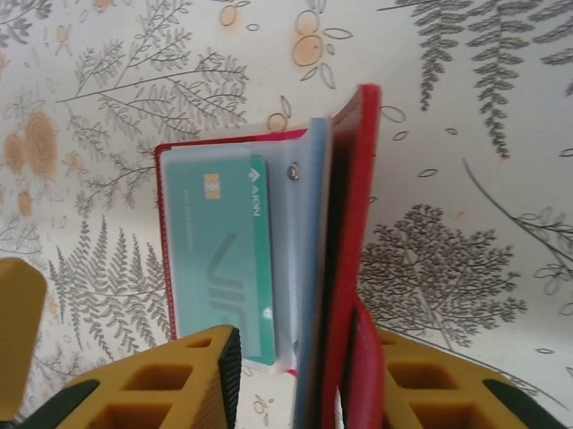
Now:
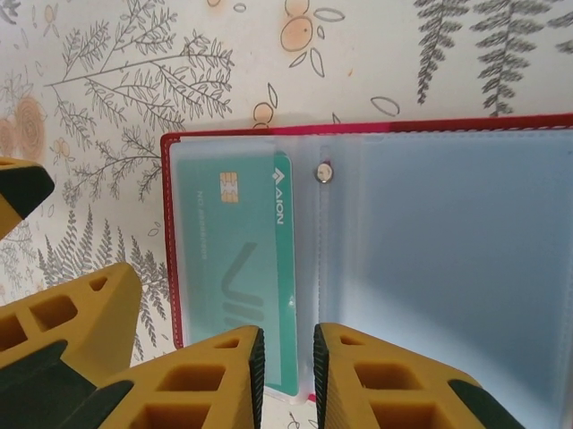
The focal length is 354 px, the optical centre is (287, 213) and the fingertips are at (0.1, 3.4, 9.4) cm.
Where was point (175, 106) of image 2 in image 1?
[190, 118]
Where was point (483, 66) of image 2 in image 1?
[479, 77]
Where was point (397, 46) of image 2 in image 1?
[401, 61]
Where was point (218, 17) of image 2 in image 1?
[231, 36]
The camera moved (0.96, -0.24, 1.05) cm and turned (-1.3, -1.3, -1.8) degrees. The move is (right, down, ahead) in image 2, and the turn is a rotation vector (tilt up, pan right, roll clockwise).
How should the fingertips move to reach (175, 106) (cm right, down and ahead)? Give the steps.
Same point in image 1: (190, 118)
Lens distortion: small
With the camera's turn undone = (190, 118) rotated by (1.3, 1.3, 1.8) degrees = (201, 107)
Shift in x = 201 - 175 = 26 px
Pixels from centre = 201 - 287 = -86 px
Depth = (focal length * move right - pixels from centre * move ahead) / shift = (354 * 0.96 - (-86) * 1.05) / 26 = (339.84 - (-90.3)) / 26 = 430.14 / 26 = 16.5 cm
Right of the camera = (x - centre x) * depth / focal length = (175 - 287) * 16.5 / 354 = -5.2 cm
Down from the camera = (y - centre y) * depth / focal length = (106 - 213) * 16.5 / 354 = -5.0 cm
From the fingertips = (right, down, depth) - fingertips = (-5.2, -5.0, 16.5) - (0.1, 3.4, 9.4) = (-5.3, -8.4, 7.1) cm
Between the fingers? no
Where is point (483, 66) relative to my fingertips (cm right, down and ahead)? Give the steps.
Same point in image 1: (479, 77)
Lens distortion: small
With the camera's turn undone = (479, 77) rotated by (1.3, 1.3, 1.8) degrees = (496, 72)
Shift in x = 496 - 483 = 13 px
Pixels from centre = 496 - 287 = 209 px
Depth = (focal length * move right - pixels from centre * move ahead) / shift = (354 * 0.96 - 209 * 1.05) / 13 = (339.84 - 219.45) / 13 = 120.39 / 13 = 9.3 cm
Right of the camera = (x - centre x) * depth / focal length = (483 - 287) * 9.3 / 354 = 5.1 cm
Down from the camera = (y - centre y) * depth / focal length = (66 - 213) * 9.3 / 354 = -3.9 cm
From the fingertips = (right, down, depth) - fingertips = (5.1, -3.9, 9.3) - (0.1, 3.4, 9.4) = (5.0, -7.3, -0.1) cm
Between the fingers? no
